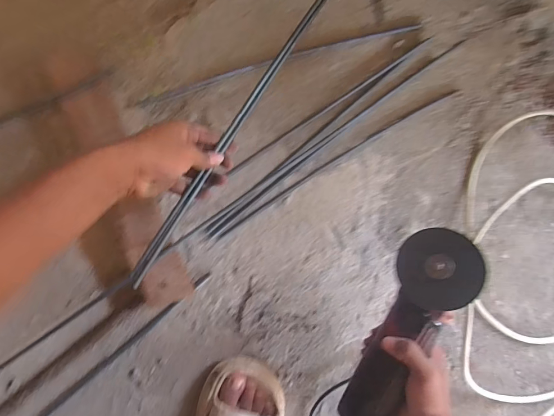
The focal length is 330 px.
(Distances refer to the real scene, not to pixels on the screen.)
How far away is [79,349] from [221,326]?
0.194m

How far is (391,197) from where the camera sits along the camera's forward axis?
1.744 ft

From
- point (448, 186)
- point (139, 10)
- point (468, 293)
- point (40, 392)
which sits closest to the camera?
point (468, 293)

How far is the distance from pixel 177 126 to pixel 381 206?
33.8 centimetres

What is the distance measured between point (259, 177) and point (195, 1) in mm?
287

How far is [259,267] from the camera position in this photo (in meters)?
0.496

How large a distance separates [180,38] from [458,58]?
45.6cm

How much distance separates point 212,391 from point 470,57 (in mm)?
671

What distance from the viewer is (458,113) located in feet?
1.819

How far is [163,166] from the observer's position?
33.4 cm

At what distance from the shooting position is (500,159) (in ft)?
1.832

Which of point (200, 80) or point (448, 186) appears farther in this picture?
point (448, 186)

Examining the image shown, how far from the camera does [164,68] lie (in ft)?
1.603

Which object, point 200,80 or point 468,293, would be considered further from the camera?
point 200,80

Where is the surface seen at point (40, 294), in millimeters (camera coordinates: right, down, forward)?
(-323, 119, 446)

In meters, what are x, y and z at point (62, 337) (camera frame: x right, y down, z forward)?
(-0.292, 0.176, 0.445)

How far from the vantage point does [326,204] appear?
51.6cm

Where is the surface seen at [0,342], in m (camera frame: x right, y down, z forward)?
(-0.368, 0.178, 0.435)

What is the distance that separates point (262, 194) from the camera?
499 millimetres

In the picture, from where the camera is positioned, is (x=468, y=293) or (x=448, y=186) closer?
(x=468, y=293)

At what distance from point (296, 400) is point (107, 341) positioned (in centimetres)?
29.0

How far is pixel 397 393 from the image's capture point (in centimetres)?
37.8

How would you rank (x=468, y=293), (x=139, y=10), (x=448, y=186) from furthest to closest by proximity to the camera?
(x=448, y=186), (x=139, y=10), (x=468, y=293)
